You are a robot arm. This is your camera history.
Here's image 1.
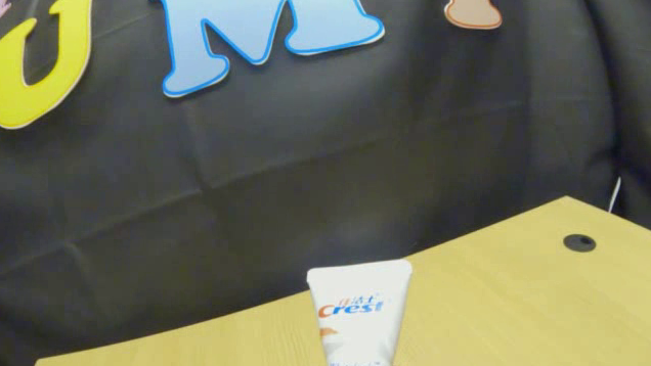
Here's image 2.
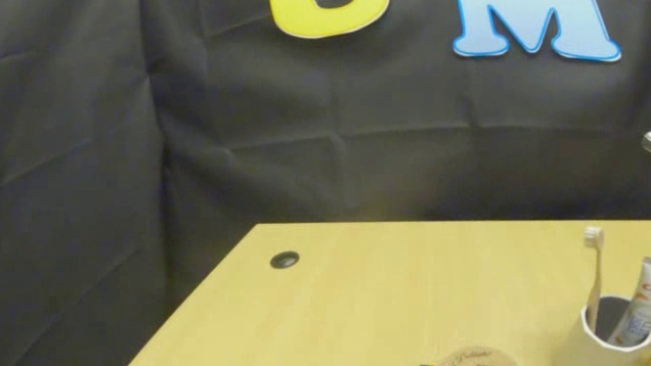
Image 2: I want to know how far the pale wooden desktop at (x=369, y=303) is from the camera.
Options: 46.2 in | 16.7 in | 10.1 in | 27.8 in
16.7 in

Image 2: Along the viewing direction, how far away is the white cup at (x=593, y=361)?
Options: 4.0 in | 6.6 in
6.6 in

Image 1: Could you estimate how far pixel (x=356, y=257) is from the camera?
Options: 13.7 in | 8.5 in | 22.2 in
22.2 in

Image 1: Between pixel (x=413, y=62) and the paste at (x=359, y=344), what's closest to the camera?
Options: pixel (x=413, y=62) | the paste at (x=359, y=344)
the paste at (x=359, y=344)

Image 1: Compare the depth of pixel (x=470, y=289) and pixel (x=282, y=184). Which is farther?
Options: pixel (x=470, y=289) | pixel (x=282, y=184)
pixel (x=282, y=184)

